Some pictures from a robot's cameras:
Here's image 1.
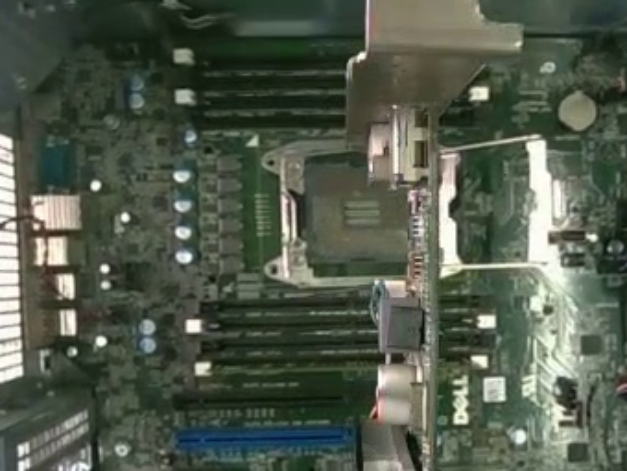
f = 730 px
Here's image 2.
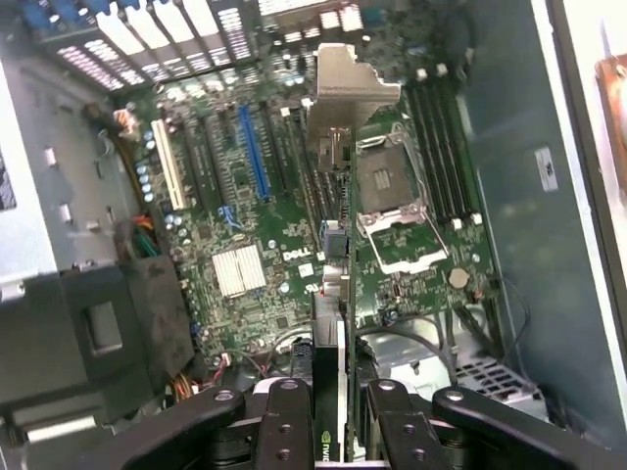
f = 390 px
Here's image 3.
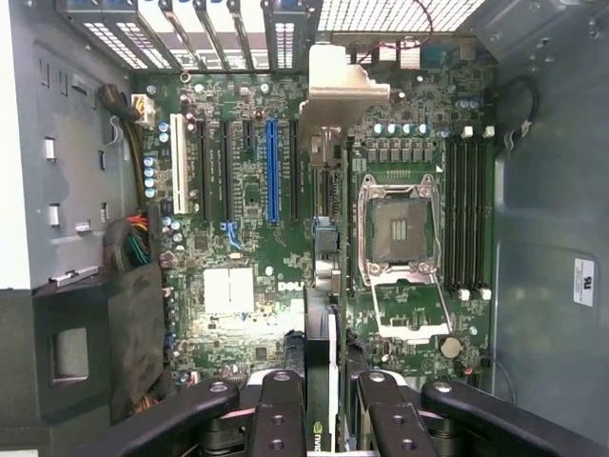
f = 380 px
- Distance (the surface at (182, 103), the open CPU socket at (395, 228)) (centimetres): 22.3
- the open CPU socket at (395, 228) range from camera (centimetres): 34.8
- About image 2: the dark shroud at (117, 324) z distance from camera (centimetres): 25.4
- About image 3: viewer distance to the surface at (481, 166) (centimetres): 34.6
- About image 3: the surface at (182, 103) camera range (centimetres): 33.1
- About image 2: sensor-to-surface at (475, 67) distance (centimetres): 34.0
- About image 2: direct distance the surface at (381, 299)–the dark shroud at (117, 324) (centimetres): 23.7
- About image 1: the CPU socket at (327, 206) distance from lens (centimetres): 38.2
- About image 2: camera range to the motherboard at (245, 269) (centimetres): 37.3
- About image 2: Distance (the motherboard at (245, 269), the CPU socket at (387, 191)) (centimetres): 15.8
